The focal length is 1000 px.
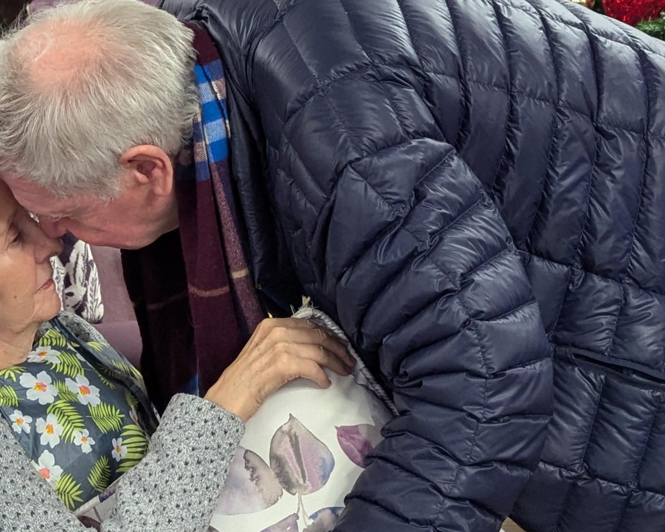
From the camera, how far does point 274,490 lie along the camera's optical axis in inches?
45.7

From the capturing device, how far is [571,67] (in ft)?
3.87

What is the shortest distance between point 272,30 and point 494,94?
0.84 feet

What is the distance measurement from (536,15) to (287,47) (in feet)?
1.08

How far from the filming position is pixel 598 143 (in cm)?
119

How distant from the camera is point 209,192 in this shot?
1.18m

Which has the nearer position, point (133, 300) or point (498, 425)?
point (498, 425)

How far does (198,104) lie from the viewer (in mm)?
1149

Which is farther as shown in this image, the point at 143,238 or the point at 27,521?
the point at 143,238

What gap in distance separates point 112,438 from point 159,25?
537 millimetres

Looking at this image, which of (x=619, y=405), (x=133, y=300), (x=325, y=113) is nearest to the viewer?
(x=325, y=113)

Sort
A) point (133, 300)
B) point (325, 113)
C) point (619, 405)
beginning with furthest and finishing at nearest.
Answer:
point (133, 300) > point (619, 405) > point (325, 113)

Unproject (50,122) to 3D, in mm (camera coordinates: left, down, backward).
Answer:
(309, -158, -1093)

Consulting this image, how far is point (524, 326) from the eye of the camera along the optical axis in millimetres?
1054

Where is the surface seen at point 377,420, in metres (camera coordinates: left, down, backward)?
(-0.05, 0.18, -1.20)

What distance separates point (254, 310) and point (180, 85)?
0.31 metres

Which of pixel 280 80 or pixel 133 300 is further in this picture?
pixel 133 300

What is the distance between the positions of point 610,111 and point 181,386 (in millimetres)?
758

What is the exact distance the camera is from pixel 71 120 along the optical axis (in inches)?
42.9

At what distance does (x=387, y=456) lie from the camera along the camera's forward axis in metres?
1.09

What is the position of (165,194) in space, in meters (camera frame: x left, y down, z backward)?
(0.20, -0.09, -1.19)

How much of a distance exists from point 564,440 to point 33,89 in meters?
0.75

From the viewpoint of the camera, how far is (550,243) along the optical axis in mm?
1188
